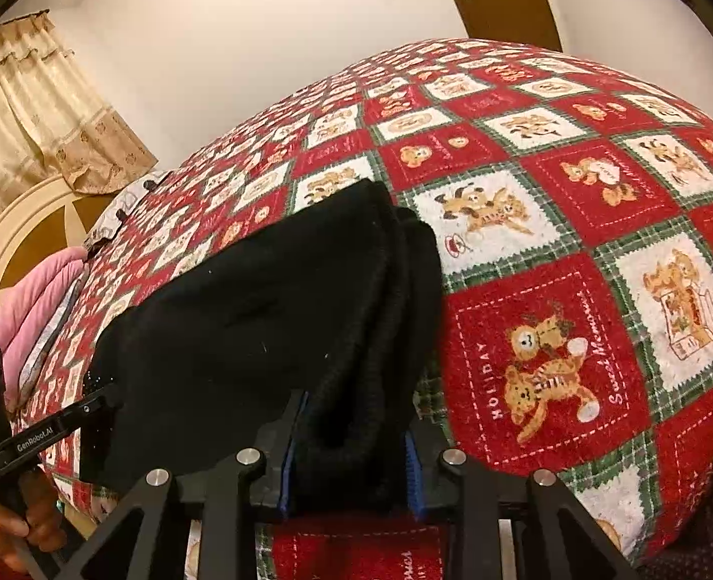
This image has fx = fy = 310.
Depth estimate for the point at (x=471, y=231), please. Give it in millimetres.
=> approx. 168 millimetres
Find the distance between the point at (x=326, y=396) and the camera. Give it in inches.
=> approx. 3.9 inches
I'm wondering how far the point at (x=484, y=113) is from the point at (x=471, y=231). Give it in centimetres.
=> approx. 19.1 centimetres
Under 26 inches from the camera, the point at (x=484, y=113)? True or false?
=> true
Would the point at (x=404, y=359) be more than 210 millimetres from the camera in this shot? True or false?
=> false
